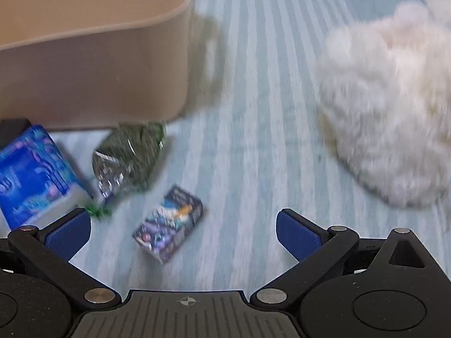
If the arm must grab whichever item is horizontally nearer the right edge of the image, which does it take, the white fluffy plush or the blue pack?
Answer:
the white fluffy plush
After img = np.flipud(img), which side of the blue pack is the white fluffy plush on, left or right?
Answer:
right
